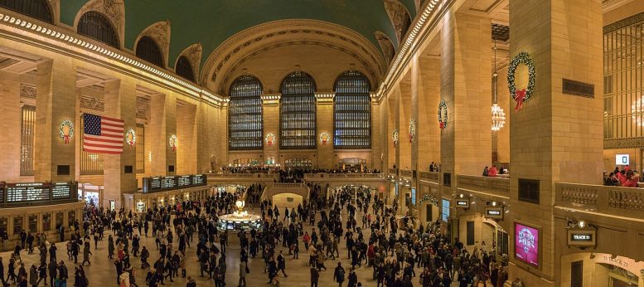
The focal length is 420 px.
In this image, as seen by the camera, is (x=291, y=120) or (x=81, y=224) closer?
(x=81, y=224)

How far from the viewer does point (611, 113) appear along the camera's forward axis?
52.9ft

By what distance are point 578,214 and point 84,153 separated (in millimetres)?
35408

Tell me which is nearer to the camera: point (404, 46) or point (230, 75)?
point (404, 46)

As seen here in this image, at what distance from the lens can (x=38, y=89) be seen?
22141 millimetres

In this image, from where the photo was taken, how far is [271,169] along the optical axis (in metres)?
41.0

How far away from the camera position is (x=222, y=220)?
19.4 meters

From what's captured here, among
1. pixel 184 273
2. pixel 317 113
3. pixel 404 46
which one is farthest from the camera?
pixel 317 113

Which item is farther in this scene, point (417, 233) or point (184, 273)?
point (417, 233)

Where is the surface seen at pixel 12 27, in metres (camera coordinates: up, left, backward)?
(5.34, 14.27, -19.19)

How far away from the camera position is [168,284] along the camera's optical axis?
12727mm

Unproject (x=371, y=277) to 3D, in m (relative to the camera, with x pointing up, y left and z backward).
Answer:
(-4.36, -1.62, -13.53)

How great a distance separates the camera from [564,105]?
9234 millimetres

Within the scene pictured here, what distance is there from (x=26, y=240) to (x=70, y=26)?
11.7 metres

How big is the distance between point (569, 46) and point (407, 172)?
55.3 ft

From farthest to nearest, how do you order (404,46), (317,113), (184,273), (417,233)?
(317,113), (404,46), (417,233), (184,273)

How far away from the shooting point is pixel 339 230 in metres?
18.5

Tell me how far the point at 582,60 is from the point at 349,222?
12.1 m

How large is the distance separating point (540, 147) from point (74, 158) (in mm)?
23030

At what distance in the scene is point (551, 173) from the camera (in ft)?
29.7

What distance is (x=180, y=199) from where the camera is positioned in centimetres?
3097

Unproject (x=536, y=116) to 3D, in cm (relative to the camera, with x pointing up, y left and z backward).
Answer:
(63, -502, -972)

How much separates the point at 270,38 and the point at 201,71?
26.3 ft
